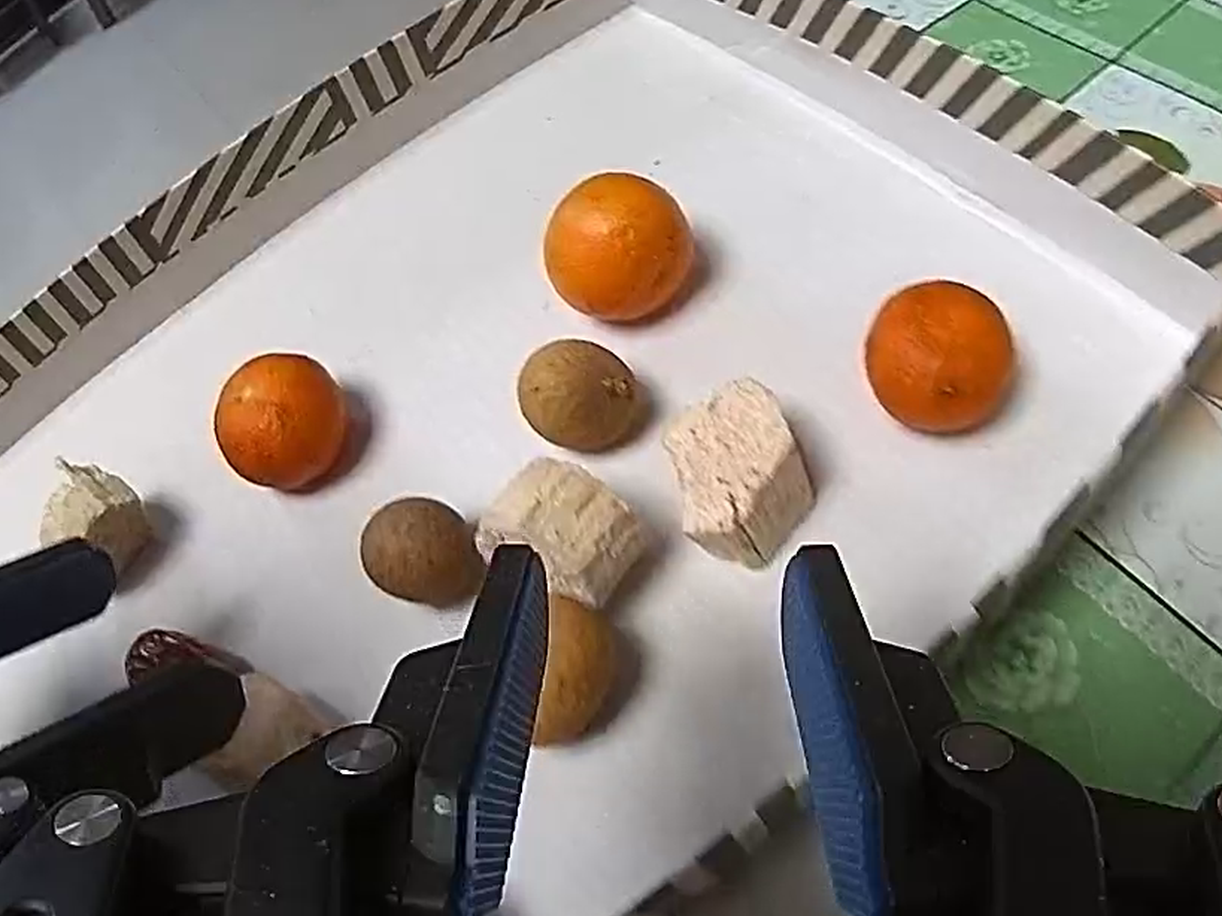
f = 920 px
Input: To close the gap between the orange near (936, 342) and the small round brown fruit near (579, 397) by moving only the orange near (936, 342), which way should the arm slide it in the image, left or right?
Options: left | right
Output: left
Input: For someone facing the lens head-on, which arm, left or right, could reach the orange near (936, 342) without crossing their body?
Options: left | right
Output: left
